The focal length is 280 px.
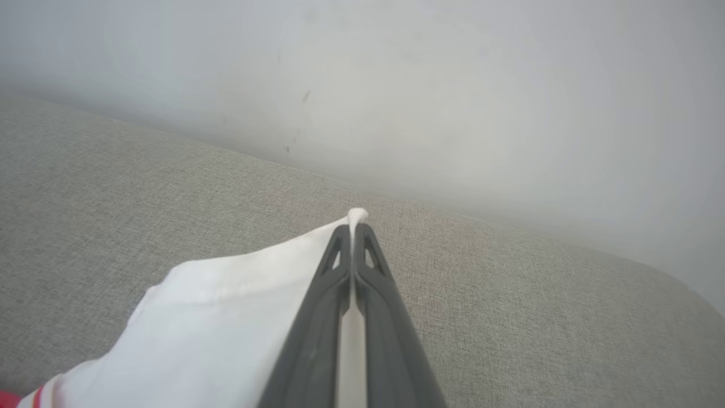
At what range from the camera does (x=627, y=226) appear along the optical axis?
356 millimetres

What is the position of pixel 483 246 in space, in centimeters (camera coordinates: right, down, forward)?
(9.7, 1.7, 22.3)

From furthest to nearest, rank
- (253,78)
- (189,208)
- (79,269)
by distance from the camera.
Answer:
1. (253,78)
2. (189,208)
3. (79,269)

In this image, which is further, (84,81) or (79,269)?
(84,81)

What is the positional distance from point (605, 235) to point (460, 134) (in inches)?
10.21

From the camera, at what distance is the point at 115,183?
0.659 feet

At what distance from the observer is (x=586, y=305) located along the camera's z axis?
20.3 centimetres

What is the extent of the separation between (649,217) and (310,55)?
1.485 ft

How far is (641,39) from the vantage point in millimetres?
217

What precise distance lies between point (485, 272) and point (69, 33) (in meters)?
0.533

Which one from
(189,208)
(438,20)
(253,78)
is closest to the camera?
(189,208)

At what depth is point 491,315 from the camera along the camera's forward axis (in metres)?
0.181

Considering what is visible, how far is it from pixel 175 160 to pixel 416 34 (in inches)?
9.43

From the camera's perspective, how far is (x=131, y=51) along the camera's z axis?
0.319m

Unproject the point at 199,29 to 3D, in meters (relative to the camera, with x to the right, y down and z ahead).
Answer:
(-0.172, -0.207, 0.286)

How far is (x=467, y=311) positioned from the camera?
17.9cm

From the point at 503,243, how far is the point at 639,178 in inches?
8.74

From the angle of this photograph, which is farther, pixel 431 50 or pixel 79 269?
pixel 431 50

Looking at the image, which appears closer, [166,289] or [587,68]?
[166,289]

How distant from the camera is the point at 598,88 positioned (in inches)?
9.88

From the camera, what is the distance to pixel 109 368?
0.418 feet

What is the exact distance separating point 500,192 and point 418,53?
20.1 centimetres

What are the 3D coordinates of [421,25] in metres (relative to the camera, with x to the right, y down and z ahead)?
(0.053, -0.179, 0.246)
